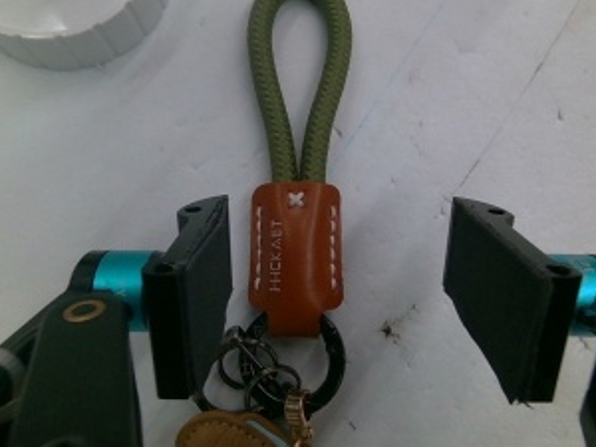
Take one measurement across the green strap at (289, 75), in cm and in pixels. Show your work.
True span ≈ 2.7 cm
Edge pixels: (253, 75), (346, 75)
Span in pixels = 346 - 253 = 93 px
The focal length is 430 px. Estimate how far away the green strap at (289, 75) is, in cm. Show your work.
Depth = focal length · true span / span in pixels = 430 · 2.7 / 93 = 12.5 cm
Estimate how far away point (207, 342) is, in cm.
7.8
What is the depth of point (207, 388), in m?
0.114
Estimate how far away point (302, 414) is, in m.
0.107
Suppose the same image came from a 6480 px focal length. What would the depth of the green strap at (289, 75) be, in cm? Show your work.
Depth = focal length · true span / span in pixels = 6480 · 2.7 / 93 = 188.1 cm
